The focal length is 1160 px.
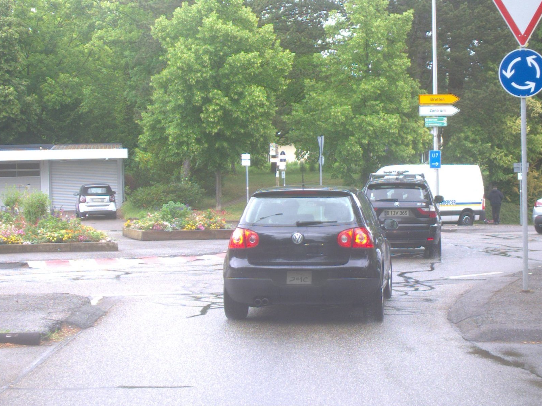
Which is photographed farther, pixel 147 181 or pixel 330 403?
pixel 147 181

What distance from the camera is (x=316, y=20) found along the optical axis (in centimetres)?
6765

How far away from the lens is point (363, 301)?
11834 mm

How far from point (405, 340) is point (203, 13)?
39051 millimetres

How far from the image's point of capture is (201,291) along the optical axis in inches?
630

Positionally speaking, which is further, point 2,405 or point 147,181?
point 147,181

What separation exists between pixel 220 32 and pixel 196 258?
25.5m

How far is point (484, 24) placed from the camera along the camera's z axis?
185 ft

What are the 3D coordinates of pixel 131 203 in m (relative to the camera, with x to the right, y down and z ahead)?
(-6.96, 0.03, 57.85)

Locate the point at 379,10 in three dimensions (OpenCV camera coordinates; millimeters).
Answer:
(4924, -8657, 52547)

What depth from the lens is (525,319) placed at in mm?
11656

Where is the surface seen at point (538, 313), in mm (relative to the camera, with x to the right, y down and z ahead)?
(2780, 1145, 12115)

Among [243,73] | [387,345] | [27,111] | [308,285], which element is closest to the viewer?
[387,345]

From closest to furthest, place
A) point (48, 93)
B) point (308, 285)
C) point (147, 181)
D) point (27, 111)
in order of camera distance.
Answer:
point (308, 285) < point (147, 181) < point (27, 111) < point (48, 93)

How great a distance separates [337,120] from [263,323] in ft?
129

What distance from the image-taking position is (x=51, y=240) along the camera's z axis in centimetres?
2446

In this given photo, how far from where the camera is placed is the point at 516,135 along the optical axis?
185ft

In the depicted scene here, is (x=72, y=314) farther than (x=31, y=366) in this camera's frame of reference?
Yes

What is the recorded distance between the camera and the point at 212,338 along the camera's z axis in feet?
37.5

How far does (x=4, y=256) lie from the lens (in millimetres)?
23049

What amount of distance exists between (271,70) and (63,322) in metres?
38.3

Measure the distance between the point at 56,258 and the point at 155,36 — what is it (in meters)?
39.6

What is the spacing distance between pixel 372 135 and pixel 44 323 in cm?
4020
